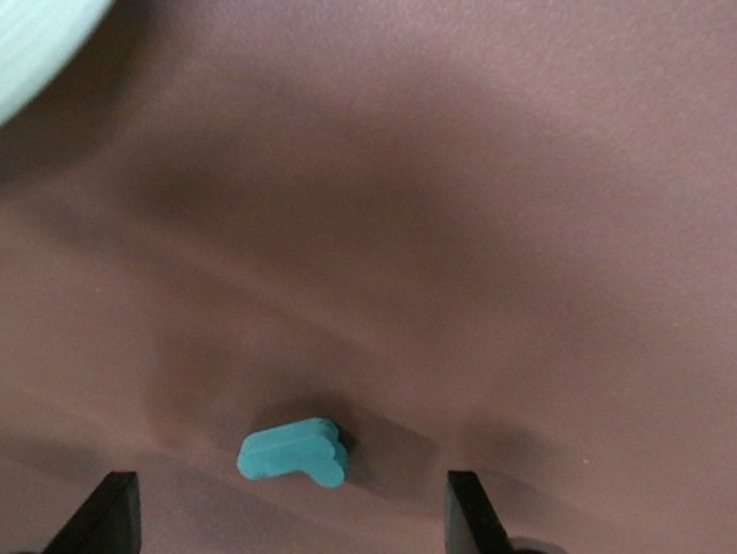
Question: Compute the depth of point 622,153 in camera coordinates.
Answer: 5.0 in

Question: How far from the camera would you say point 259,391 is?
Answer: 5.8 in

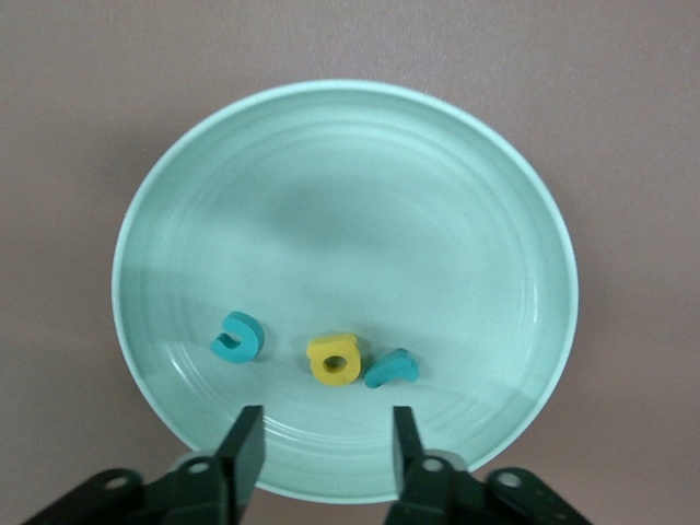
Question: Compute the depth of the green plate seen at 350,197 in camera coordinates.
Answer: 7.3 in

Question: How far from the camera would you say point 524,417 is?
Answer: 7.7 in

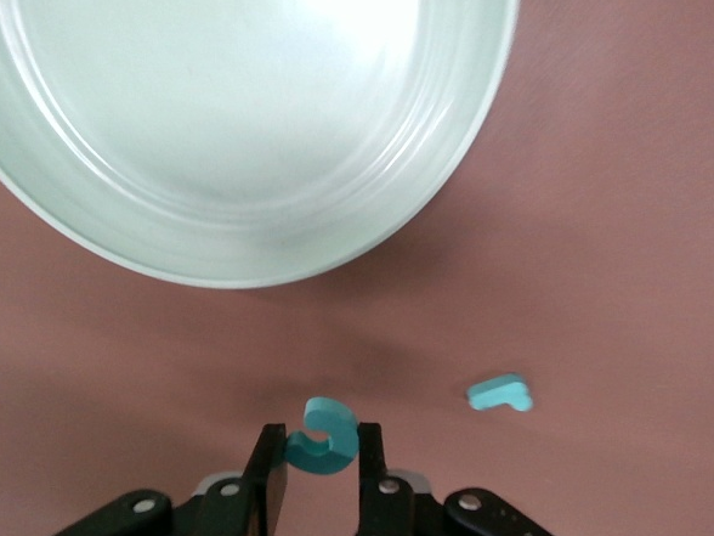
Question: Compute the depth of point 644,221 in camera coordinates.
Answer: 7.4 in

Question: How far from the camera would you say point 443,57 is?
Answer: 6.4 in

